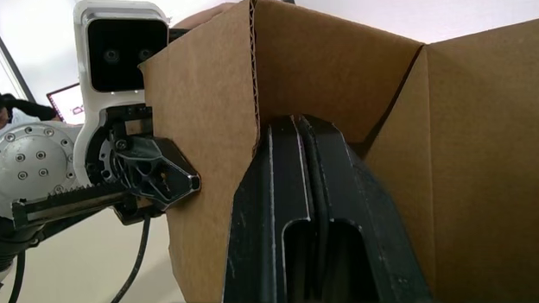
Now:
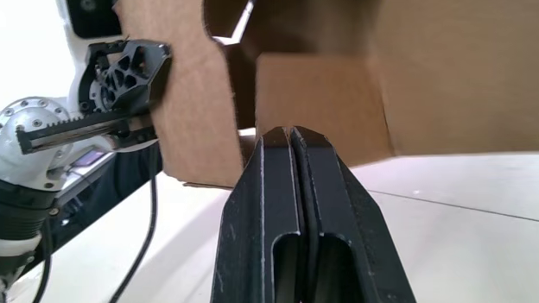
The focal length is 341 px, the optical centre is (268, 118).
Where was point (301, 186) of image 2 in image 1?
on the gripper
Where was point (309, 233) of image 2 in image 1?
on the gripper
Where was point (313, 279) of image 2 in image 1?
on the gripper
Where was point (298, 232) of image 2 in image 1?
on the gripper
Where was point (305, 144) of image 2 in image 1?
on the gripper
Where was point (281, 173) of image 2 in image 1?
on the gripper
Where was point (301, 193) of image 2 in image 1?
on the gripper
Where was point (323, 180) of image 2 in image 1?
on the gripper
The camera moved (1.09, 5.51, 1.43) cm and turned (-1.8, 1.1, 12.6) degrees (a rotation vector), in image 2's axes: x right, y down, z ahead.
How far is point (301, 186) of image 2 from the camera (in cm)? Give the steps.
Match in image 1: it moves with the camera, so can't triangulate
Depth by eye ~ 7.0 cm
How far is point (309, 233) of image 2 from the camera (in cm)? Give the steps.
Match in image 1: it moves with the camera, so can't triangulate
Depth by eye ~ 6.2 cm
